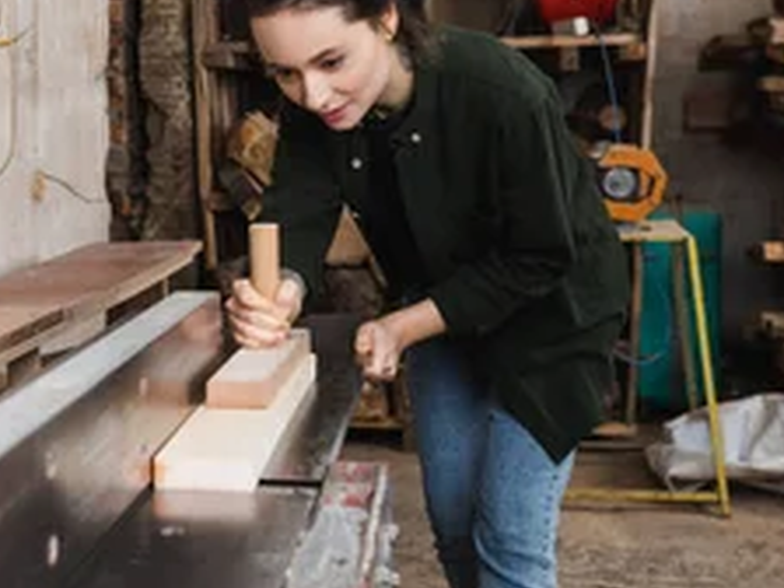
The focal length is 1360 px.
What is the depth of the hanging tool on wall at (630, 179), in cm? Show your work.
Edges: (630, 143), (630, 224)
Actual size ≈ 24.7 cm
Size in pixels = 224 − 143 = 81 px
Distance from the camera = focal length × actual size / size in pixels = 1360 × 24.7 / 81 = 414.7 cm
